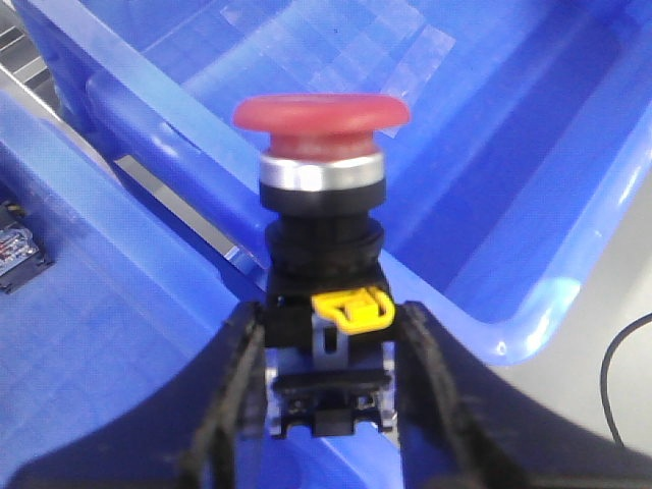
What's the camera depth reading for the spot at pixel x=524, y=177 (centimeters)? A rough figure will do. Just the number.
41
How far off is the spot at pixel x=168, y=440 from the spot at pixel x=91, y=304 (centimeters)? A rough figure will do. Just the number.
27
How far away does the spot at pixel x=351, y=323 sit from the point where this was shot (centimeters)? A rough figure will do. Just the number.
11
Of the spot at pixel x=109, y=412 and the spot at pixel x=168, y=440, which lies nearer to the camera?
spot at pixel x=168, y=440
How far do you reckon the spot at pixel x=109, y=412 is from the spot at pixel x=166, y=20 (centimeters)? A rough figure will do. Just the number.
29
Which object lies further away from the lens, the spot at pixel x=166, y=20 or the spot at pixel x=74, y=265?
spot at pixel x=166, y=20
